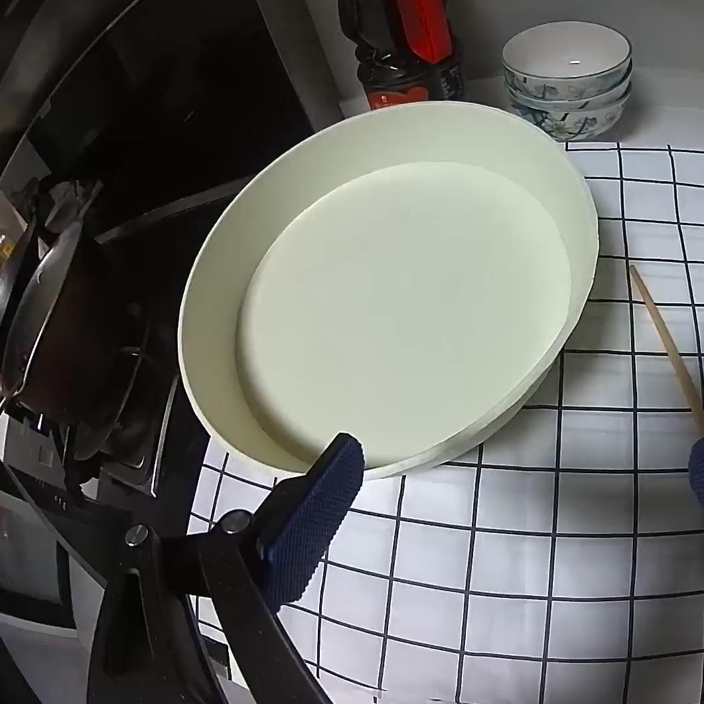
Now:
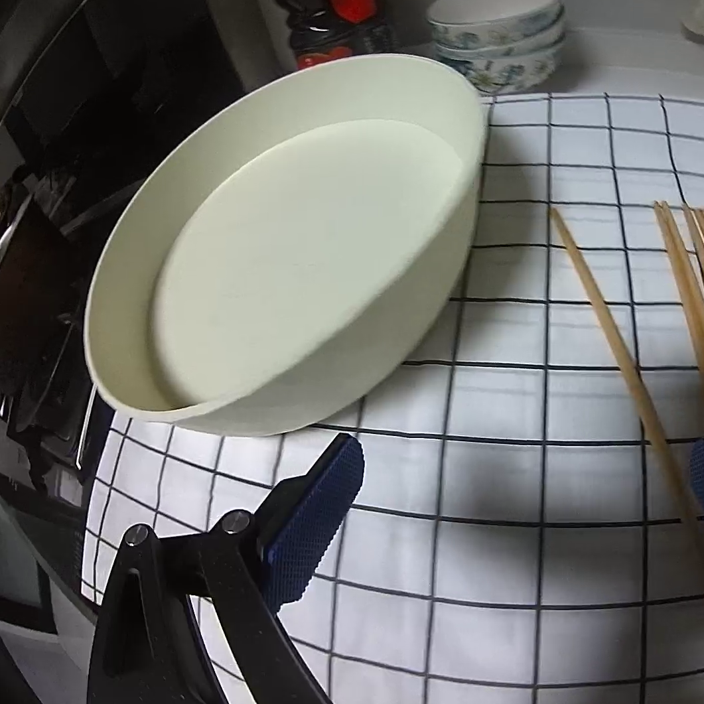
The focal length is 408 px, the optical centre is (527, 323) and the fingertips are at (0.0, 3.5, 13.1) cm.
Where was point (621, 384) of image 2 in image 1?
[692, 423]
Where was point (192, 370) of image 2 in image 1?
[292, 406]
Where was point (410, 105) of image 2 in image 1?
[494, 155]
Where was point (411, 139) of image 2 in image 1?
[497, 189]
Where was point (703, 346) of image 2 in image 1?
out of view
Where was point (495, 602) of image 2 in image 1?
[598, 596]
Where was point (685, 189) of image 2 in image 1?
out of view
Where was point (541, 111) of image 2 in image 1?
[612, 163]
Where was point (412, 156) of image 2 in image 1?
[495, 205]
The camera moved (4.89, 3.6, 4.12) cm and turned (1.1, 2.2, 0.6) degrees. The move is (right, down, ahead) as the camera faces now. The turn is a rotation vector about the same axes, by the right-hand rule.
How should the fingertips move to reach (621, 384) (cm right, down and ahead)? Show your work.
In image 1: (692, 423)
Lens distortion: too large to triangulate
Estimated depth ≈ 20.0 cm
Right of the camera ≈ 4.8 cm
Down from the camera ≈ 3.1 cm
From the fingertips = (right, down, depth) - fingertips = (4.8, 3.1, 20.0) - (0.0, 3.5, 13.1) = (4.8, -0.4, 6.9) cm
Between the fingers? no
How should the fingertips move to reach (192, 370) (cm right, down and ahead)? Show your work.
In image 1: (292, 406)
Lens distortion: too large to triangulate
Estimated depth ≈ 18.1 cm
Right of the camera ≈ -19.9 cm
Down from the camera ≈ 2.8 cm
From the fingertips = (right, down, depth) - fingertips = (-19.9, 2.8, 18.1) - (0.0, 3.5, 13.1) = (-19.9, -0.7, 5.0) cm
Between the fingers? no
